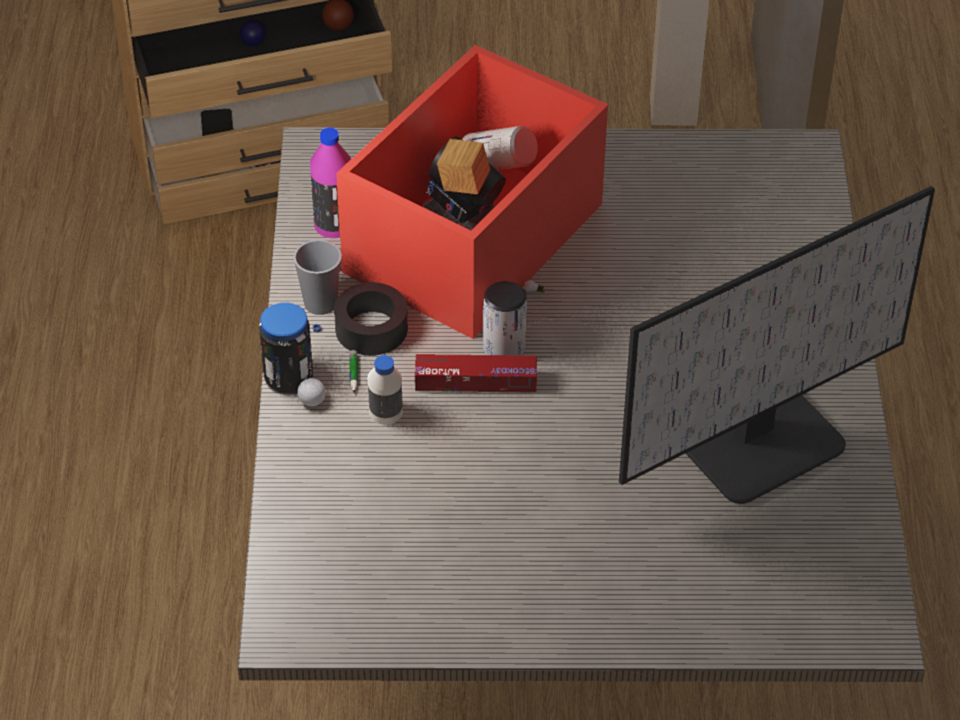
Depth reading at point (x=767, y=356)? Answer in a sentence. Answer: Point (x=767, y=356) appears at a camera distance of 338cm.
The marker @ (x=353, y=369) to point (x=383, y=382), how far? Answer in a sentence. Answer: The direct distance between the marker @ (x=353, y=369) and point (x=383, y=382) works out to 13cm.
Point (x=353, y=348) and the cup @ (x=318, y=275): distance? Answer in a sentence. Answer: distance from point (x=353, y=348) to the cup @ (x=318, y=275) is roughly 13cm
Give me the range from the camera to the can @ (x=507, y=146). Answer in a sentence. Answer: In camera coordinates, the can @ (x=507, y=146) has a depth of 376cm.
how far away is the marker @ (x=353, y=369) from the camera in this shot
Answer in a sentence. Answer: From where the picture was taken, the marker @ (x=353, y=369) is about 362cm away.
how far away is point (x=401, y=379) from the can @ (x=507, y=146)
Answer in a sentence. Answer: Between the can @ (x=507, y=146) and point (x=401, y=379), the distance is 47cm.
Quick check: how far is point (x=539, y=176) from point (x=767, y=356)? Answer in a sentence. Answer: In the real scene, point (x=539, y=176) and point (x=767, y=356) are separated by 50cm, point to point.
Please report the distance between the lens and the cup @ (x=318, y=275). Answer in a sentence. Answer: The scene depth at the cup @ (x=318, y=275) is 364cm.
